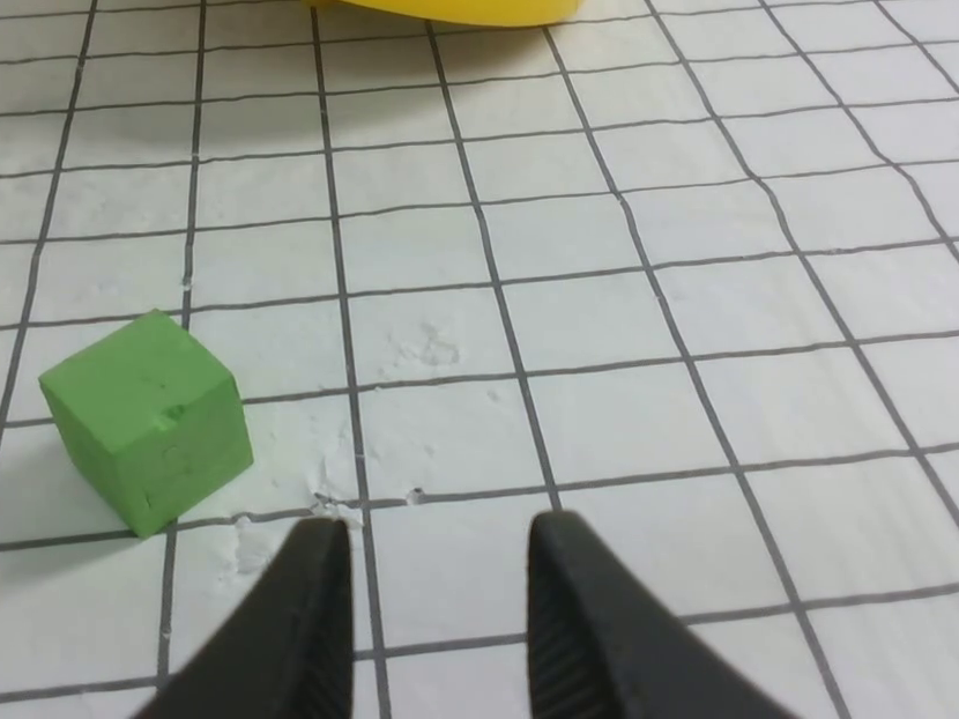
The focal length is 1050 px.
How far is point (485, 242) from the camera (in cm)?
33.4
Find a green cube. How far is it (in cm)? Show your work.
Location: (139, 393)
Endpoints: (99, 342), (207, 496)
Size in the image = √((207 − 99)² + (496 − 342)²) = 188 px
Physical size ≈ 4.6 cm
Distance = focal length × physical size / size in the image = 1050 × 4.6 / 188 = 25.7 cm
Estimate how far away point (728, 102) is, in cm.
38.9
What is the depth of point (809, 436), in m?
0.272
